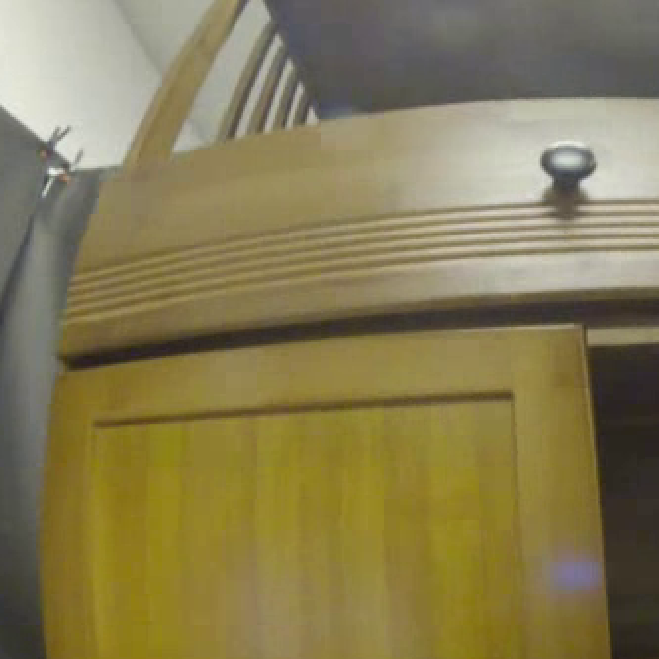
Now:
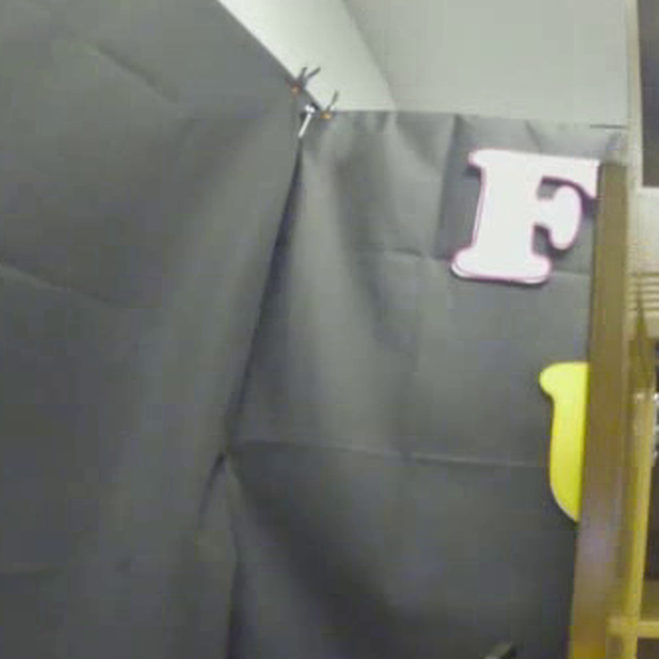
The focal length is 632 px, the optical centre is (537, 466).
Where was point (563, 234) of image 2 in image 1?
hidden
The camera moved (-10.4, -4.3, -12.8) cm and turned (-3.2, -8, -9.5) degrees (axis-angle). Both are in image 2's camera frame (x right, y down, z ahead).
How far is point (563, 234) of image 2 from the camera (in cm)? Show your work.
Match in image 1: hidden, so can't triangulate
Estimated depth ≈ 87.8 cm
